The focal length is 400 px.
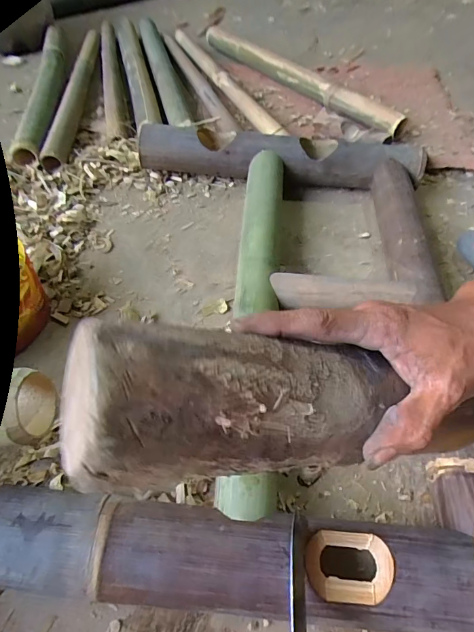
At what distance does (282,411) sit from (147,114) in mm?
777

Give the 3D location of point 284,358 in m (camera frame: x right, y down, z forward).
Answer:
(0.023, 0.021, 0.195)

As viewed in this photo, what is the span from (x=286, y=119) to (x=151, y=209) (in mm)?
422

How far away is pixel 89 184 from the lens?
73.7cm

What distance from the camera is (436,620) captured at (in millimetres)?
313

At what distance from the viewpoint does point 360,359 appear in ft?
0.723

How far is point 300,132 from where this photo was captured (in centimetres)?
85.4

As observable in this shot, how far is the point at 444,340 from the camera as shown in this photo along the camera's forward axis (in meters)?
0.217

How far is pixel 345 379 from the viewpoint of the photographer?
0.205 metres

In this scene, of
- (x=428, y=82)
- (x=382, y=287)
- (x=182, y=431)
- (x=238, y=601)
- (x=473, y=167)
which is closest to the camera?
(x=182, y=431)

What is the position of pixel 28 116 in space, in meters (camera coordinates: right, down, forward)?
(-0.390, -0.374, 0.754)

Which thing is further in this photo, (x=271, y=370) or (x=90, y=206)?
(x=90, y=206)

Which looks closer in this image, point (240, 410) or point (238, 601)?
point (240, 410)

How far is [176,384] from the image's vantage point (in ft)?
0.536

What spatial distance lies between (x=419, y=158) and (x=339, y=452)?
0.609m

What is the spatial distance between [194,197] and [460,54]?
88.6 centimetres

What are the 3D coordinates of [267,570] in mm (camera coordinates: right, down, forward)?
(24, 203, 322)

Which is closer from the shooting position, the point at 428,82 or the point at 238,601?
the point at 238,601

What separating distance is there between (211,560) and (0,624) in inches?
8.09

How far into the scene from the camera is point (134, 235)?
25.95 inches

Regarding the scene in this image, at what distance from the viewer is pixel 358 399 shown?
20.3 cm

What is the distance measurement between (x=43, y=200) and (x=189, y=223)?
25.6 centimetres

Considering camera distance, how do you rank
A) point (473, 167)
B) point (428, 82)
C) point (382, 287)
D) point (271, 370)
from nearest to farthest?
point (271, 370) < point (382, 287) < point (473, 167) < point (428, 82)
